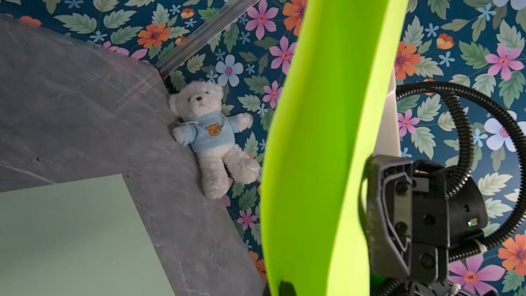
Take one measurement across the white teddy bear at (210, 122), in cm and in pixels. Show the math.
Real span ≈ 30.3 cm
Edges: (189, 83), (244, 184)
Span in the image = √((244 - 189)² + (184 - 83)²) = 115 px
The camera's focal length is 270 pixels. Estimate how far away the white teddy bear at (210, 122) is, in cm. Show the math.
Depth = focal length · real span / span in the image = 270 · 30.3 / 115 = 71.1 cm
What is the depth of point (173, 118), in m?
0.741
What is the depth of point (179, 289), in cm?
49.4
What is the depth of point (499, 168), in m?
0.624
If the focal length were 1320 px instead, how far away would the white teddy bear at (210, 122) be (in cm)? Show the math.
Depth = focal length · real span / span in the image = 1320 · 30.3 / 115 = 347.8 cm
